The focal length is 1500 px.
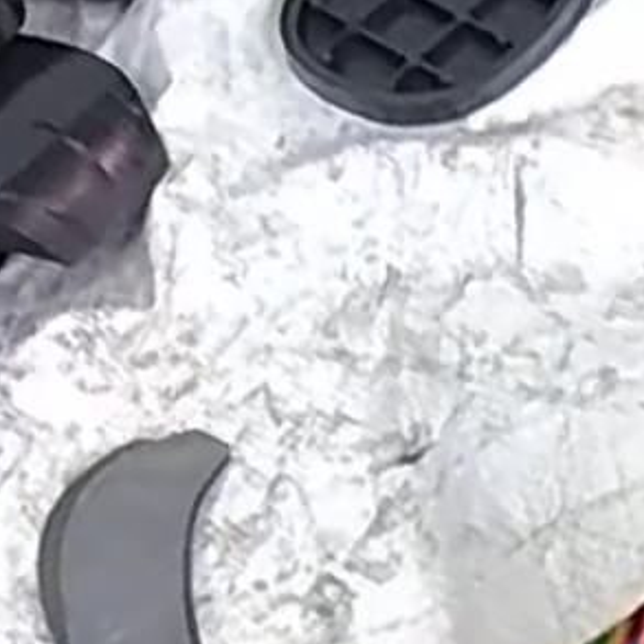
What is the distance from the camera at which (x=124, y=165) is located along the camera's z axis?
50.2 cm

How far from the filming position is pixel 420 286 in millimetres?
490

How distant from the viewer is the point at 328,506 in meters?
0.45

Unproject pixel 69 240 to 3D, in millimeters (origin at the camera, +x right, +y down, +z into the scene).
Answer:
(-84, -27, 491)

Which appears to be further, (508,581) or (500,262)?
(500,262)

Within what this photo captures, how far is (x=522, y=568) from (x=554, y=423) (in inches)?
1.71

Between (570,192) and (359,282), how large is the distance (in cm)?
7.5

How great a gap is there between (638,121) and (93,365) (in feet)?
0.66

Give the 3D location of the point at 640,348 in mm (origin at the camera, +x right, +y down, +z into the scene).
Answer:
(92, 7, 437)

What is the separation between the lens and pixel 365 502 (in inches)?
17.50

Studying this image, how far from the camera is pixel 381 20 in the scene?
1.791 feet

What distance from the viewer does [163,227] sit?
0.50 m

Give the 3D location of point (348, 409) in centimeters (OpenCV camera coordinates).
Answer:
(0.8, 2.7, 46.7)

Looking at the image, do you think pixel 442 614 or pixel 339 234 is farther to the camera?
pixel 339 234

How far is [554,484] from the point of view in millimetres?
402

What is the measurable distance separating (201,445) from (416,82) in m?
0.16

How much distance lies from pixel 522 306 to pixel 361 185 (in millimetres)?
70

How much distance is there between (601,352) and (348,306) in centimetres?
9.0

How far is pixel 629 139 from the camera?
497mm

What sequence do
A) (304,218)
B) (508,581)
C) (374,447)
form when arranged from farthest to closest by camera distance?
(304,218) > (374,447) > (508,581)

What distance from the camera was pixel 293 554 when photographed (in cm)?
43.7

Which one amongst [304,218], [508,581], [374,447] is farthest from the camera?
[304,218]

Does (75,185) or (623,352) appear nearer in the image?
(623,352)
